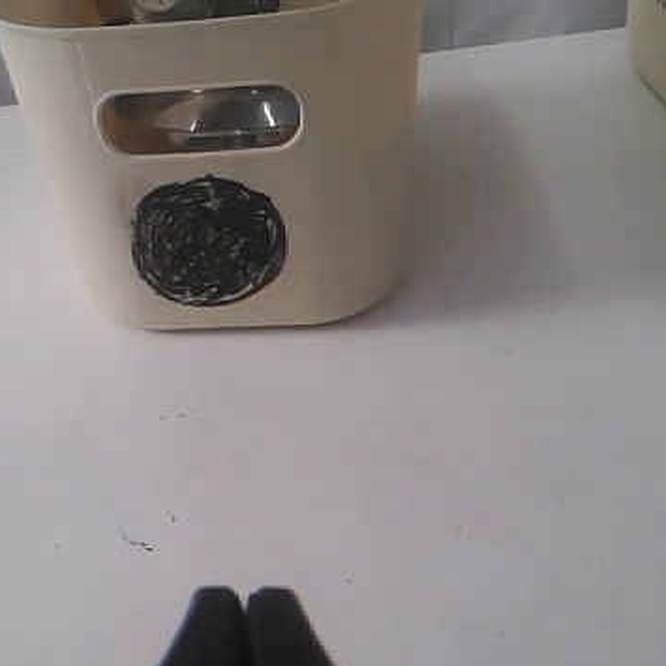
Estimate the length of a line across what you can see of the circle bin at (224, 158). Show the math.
Actual size ≈ 15.4 cm
Opposite edges: (42, 165), (409, 165)
Size in pixels = 409 − 42 = 367 px
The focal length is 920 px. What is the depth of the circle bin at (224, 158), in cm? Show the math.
Depth = focal length × actual size / size in pixels = 920 × 15.4 / 367 = 38.6 cm
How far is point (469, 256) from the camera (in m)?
0.46
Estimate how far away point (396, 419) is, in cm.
37.0
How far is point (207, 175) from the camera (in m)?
0.37
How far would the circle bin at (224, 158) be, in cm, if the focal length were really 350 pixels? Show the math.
Depth = focal length × actual size / size in pixels = 350 × 15.4 / 367 = 14.7 cm
